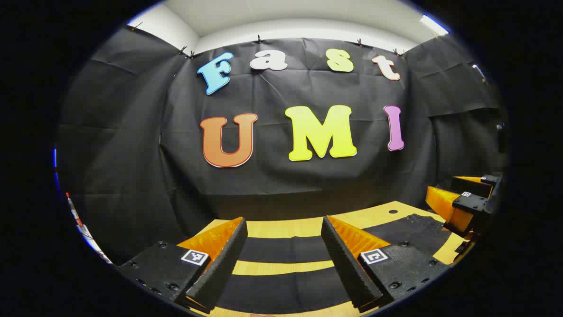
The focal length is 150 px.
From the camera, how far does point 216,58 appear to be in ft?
2.541

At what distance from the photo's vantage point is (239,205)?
0.726 m

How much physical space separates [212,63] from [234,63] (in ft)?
0.578

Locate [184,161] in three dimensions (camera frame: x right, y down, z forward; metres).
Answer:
(-0.542, 0.018, 0.724)

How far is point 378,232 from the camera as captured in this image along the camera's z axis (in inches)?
18.41

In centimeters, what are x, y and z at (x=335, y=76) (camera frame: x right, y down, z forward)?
(31.7, -55.3, 73.5)

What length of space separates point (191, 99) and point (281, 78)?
571 millimetres

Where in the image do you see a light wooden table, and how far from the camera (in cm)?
(278, 228), 63.2 cm

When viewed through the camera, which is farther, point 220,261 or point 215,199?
point 215,199

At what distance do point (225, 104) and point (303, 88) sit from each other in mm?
442

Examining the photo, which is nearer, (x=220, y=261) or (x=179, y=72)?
(x=220, y=261)

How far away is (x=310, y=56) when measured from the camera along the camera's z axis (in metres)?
0.744

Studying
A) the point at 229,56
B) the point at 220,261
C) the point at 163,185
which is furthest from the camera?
the point at 229,56

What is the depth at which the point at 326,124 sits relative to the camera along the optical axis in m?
0.718

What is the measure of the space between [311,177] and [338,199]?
0.670 ft

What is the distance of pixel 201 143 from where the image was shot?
765 millimetres

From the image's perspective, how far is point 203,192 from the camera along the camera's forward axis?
0.722m

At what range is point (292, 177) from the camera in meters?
0.709
